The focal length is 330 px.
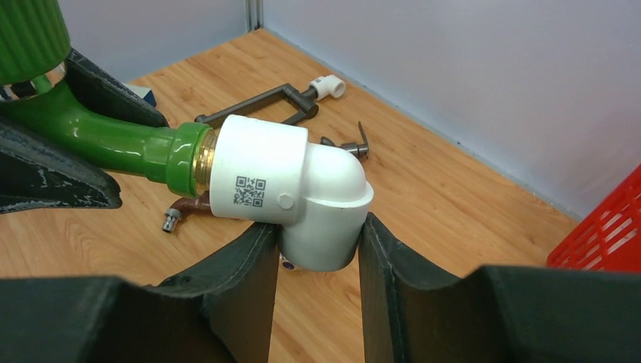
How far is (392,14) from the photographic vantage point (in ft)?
1.853

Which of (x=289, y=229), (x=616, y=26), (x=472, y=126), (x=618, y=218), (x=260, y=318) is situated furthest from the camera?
(x=472, y=126)

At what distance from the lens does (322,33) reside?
696mm

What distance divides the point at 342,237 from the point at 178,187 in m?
0.062

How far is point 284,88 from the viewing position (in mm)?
602

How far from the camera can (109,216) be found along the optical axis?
0.435 metres

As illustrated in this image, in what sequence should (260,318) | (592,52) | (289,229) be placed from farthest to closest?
1. (592,52)
2. (289,229)
3. (260,318)

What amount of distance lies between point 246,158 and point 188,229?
36.6 cm

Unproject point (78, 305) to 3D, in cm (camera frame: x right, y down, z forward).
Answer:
(-2.4, 1.3, 3.3)

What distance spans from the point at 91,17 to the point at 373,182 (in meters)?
0.557

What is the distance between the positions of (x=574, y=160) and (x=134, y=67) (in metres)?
0.811

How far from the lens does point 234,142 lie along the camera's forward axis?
11.2 cm

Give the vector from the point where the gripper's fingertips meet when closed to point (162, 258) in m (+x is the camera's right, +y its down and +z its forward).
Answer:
(-0.190, 0.082, 0.259)

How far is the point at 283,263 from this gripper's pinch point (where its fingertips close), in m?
0.268

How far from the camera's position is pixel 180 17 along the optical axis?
2.192 feet

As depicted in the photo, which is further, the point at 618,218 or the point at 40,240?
the point at 40,240

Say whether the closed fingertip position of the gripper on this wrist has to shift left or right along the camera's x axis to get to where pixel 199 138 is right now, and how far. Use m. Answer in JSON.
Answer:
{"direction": "left", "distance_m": 0.035}

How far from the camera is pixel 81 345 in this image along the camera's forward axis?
0.101 ft

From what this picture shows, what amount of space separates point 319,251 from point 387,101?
0.598 metres

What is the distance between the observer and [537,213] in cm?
51.4

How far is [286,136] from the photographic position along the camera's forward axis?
0.118m

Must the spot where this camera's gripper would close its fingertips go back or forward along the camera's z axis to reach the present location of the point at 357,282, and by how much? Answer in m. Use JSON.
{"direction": "forward", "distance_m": 0.266}

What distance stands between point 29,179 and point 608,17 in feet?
1.830

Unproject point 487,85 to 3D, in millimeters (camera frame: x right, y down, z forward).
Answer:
(276, -153, 523)

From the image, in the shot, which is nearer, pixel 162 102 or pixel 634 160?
pixel 634 160

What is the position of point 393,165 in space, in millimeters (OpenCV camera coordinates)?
(128, -24, 547)
